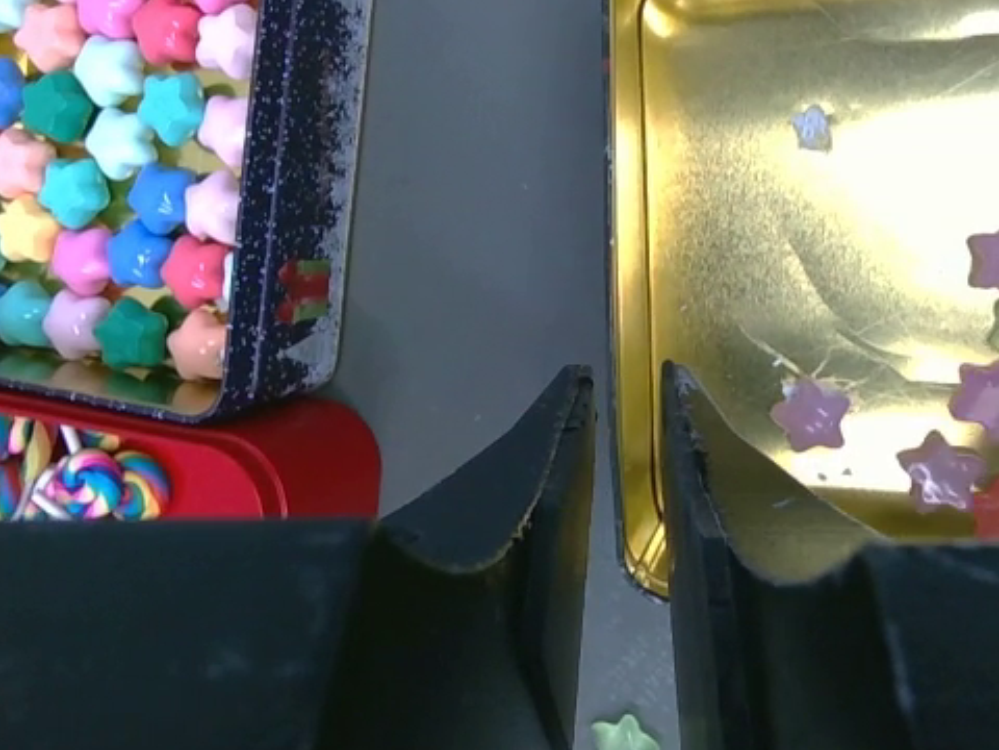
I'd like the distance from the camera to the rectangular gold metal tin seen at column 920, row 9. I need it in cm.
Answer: It's roughly 22.7 cm from the lens.
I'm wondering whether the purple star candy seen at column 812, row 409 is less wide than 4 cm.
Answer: Yep
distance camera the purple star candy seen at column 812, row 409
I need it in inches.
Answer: It's about 9.3 in away.
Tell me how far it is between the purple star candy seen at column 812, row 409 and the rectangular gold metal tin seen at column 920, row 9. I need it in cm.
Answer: My estimate is 11.7 cm.
